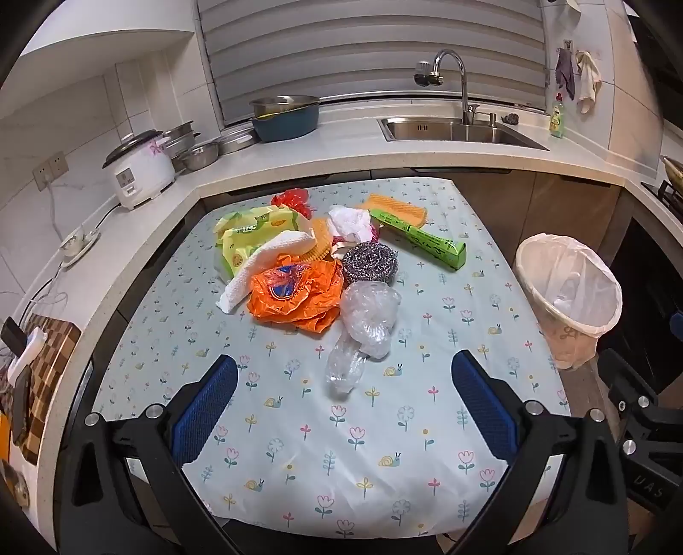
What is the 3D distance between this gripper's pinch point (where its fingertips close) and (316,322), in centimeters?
18.7

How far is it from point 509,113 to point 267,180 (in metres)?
1.146

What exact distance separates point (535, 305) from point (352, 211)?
333 mm

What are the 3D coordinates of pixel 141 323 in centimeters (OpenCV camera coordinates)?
(-37.1, 8.6, 37.8)

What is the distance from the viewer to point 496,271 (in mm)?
343

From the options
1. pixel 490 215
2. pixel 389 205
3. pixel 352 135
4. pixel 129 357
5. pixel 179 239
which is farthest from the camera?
pixel 352 135

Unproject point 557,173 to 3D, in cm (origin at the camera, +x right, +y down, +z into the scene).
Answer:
(64.5, -31.2, 54.6)

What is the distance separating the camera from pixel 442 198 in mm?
520

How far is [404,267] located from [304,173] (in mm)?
402

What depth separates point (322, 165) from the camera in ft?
2.020

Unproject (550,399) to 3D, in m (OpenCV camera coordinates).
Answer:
(0.226, 0.133, 0.194)

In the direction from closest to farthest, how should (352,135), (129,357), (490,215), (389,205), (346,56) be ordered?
(129,357)
(389,205)
(490,215)
(352,135)
(346,56)

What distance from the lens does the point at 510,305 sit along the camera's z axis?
0.972ft

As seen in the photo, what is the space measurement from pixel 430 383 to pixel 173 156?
1.120 metres

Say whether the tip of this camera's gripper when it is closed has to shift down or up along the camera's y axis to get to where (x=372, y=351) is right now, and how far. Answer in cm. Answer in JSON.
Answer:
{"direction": "down", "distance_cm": 4.5}

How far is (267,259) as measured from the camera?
1.241 ft

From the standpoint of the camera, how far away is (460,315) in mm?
301

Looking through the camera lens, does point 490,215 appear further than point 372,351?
Yes

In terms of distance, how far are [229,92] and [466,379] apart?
1.380m

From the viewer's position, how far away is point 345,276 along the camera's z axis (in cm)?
34.2

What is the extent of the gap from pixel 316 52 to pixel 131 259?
1.067 meters

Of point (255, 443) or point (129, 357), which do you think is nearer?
point (255, 443)

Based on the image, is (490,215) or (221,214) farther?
(490,215)

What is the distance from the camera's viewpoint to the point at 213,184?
64.9 centimetres

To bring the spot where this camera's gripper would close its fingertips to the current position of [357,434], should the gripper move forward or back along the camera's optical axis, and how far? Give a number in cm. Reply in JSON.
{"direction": "forward", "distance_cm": 9.0}

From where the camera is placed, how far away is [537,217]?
2.219 ft

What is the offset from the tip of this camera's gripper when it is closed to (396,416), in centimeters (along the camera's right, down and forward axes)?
(5.4, 10.2, 9.8)
